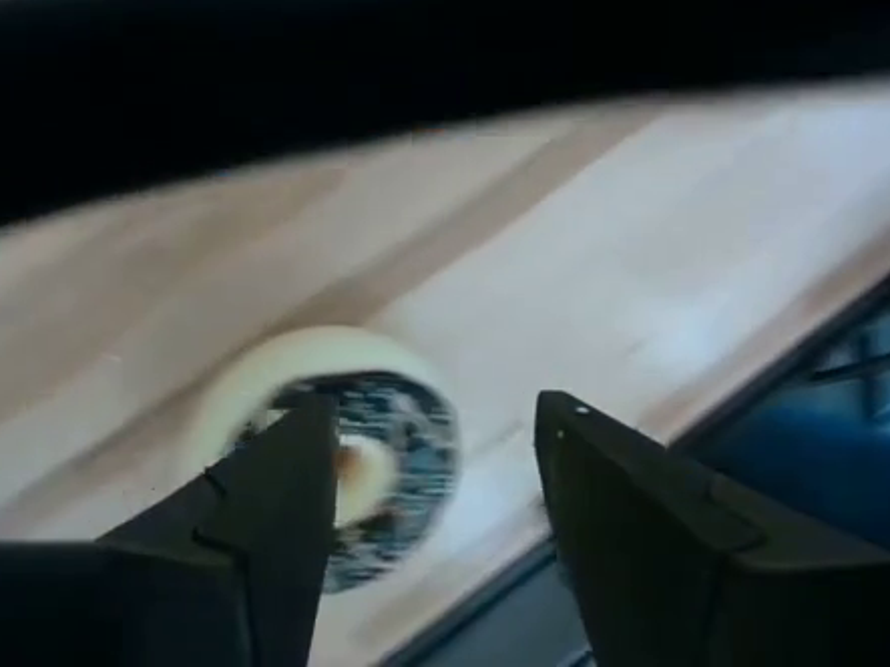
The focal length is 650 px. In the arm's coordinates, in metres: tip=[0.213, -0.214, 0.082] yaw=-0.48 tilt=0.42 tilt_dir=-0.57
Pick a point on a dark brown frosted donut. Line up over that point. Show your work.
Dark brown frosted donut: pixel (390, 449)
Spot straight below the gripper: (293, 272)
Gap right in the image ≈ 0.018 m
Gap up in the image ≈ -0.048 m
Image right, in the arm's axes = (cos(yaw), sin(yaw)) = (cos(-0.48), sin(-0.48)) = (0.887, -0.462)
Image up, in the arm's axes = (-sin(yaw), cos(yaw)) = (0.462, 0.887)
Move = gap right × image right + gap up × image up = 0.018 × (0.887, -0.462) + (-0.048) × (0.462, 0.887) = (-0.006, -0.051) m
New position = tip + move = (0.213, -0.214) + (-0.006, -0.051) = (0.207, -0.265) m
Distance to move = √((-0.006)² + (-0.051)²) = 0.051 m
Lined up before the move (within 0.02 m)? 0.051 ≥ 0.02, so no
